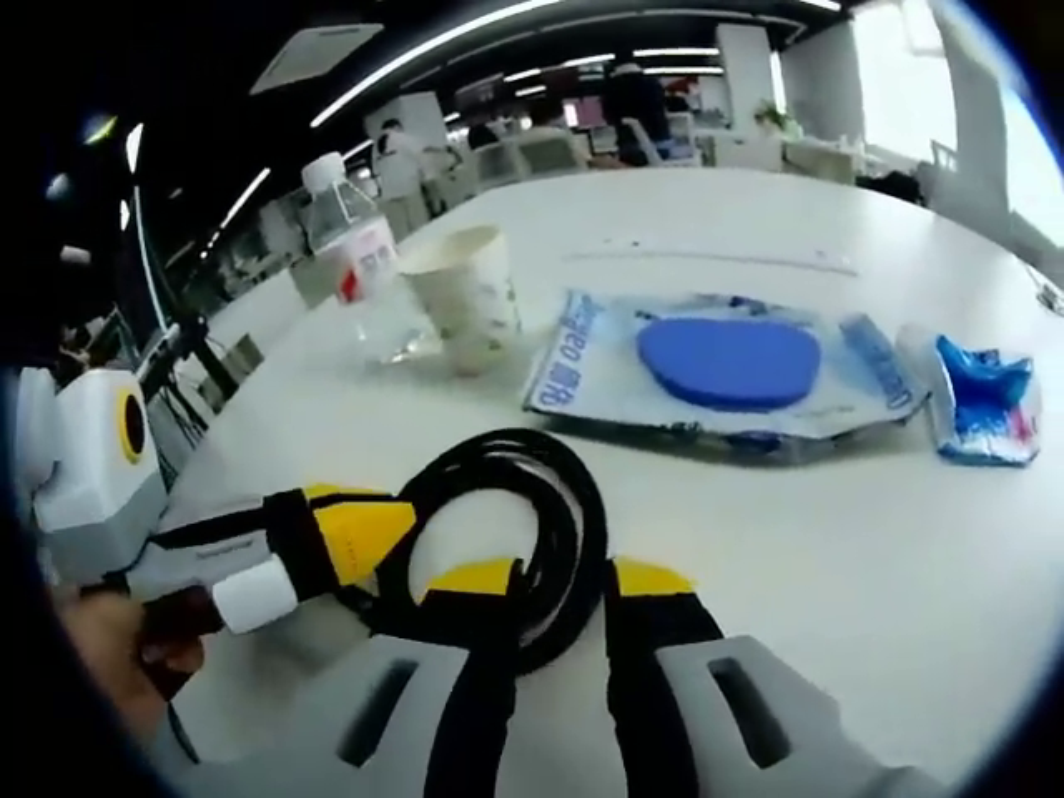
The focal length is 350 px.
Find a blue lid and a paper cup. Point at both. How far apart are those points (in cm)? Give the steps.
Blue lid: at (748, 366), depth ≈ 16.1 cm
Paper cup: at (456, 275), depth ≈ 16.9 cm
Difference across the image ≈ 15.8 cm
Depth difference = 16.9 - 16.1 = 0.8 cm
Total distance = √(difference across the image² + depth difference²) = √(15.8² + 0.8²) = 15.8 cm
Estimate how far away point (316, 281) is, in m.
3.56
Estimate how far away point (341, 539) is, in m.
0.10
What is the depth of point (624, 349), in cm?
20.1
